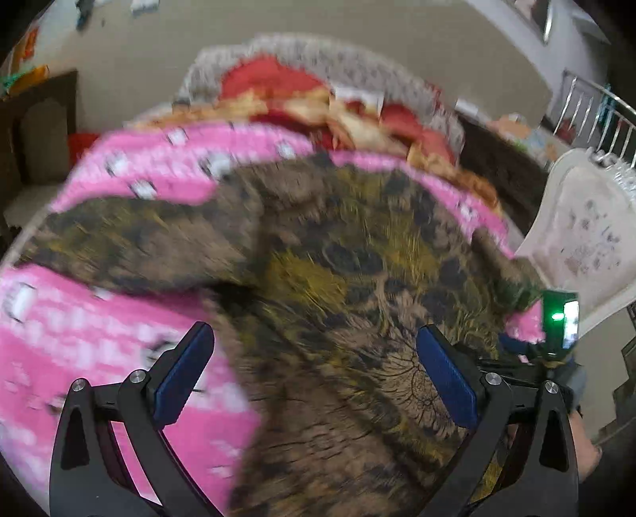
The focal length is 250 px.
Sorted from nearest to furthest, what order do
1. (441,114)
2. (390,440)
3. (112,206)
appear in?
(390,440) < (112,206) < (441,114)

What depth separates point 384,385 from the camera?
0.186 meters

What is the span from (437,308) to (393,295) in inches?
2.47

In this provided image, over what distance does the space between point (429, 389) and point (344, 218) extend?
0.233 metres

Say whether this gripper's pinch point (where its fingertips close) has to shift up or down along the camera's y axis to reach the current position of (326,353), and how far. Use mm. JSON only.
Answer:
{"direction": "down", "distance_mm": 35}

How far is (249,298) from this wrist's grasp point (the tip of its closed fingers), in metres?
0.084

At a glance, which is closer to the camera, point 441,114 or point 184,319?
point 184,319

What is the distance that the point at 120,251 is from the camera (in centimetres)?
18.8

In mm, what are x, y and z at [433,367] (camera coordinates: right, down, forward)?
(50, 45, 88)

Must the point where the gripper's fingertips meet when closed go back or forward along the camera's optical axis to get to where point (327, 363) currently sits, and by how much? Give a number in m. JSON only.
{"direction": "forward", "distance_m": 0.037}

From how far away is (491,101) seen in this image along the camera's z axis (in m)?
1.156

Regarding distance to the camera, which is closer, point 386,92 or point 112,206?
point 112,206

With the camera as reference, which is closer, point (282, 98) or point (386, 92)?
point (282, 98)

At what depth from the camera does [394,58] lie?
98.3 cm

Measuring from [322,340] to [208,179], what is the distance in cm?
26.0

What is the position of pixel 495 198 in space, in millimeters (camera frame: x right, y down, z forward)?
(533, -182, 565)

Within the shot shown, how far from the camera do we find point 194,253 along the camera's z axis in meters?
0.201

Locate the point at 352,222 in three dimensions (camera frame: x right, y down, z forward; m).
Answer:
(0.051, -0.051, 0.325)

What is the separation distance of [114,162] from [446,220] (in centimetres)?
56.5

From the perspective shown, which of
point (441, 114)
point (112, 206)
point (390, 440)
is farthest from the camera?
point (441, 114)

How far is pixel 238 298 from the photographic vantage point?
189 mm

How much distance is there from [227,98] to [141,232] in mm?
713

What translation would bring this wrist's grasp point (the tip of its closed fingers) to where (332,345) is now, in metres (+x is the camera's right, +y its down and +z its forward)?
(0.015, 0.037, 0.067)

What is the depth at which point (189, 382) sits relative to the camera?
79 mm

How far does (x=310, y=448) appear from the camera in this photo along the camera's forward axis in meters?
0.140

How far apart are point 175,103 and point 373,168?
0.815 m

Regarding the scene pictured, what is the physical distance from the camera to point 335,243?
29.3 cm
